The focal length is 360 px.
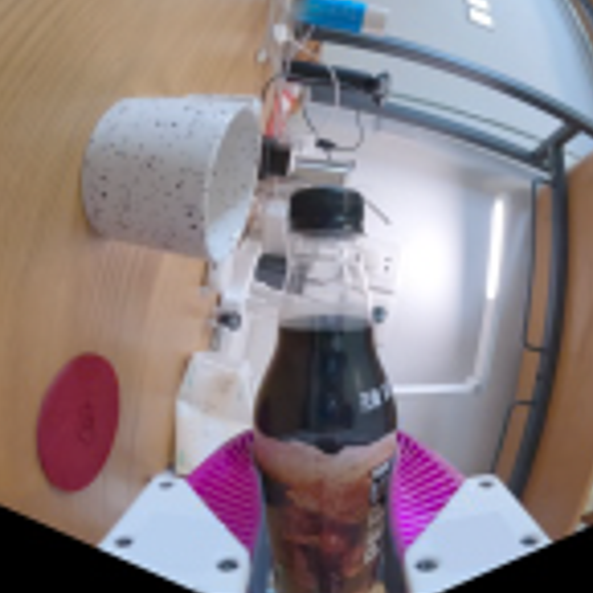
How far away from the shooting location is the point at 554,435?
41.1 centimetres

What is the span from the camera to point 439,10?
2.217ft

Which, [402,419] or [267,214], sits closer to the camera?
[267,214]

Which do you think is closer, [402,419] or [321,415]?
[321,415]

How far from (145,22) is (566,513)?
2.194ft

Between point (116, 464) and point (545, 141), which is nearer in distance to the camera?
point (116, 464)

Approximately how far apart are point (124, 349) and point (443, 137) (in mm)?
678

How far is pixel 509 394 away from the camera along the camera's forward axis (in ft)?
1.864

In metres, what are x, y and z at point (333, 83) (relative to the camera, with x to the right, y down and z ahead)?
(0.047, -0.298, 0.437)

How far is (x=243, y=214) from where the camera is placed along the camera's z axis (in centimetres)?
20.8

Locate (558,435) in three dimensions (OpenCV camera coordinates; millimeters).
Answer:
(391, 218, 401)

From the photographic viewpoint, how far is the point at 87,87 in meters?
0.121

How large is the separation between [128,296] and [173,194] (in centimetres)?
11.0

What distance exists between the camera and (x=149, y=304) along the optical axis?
0.249 meters

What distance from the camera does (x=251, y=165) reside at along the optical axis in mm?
200

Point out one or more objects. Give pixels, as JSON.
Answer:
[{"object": "pale table", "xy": [6, 280]}]

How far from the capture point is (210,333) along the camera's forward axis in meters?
0.420

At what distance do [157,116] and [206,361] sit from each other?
10.34 inches
